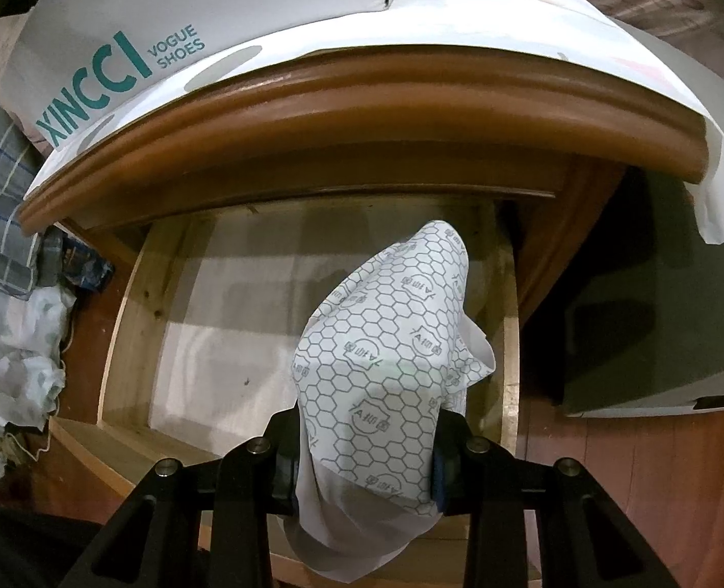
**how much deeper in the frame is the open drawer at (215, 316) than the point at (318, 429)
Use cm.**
Roughly 22.3 cm.

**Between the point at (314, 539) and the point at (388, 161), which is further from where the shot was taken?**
The point at (388, 161) is further away.

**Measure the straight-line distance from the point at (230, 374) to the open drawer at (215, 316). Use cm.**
About 6.6 cm apart.

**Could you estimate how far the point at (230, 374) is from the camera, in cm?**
Its depth is about 27.5 cm.

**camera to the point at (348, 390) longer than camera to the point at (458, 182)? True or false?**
False.

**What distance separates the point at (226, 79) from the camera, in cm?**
I'd estimate 7.5 cm.

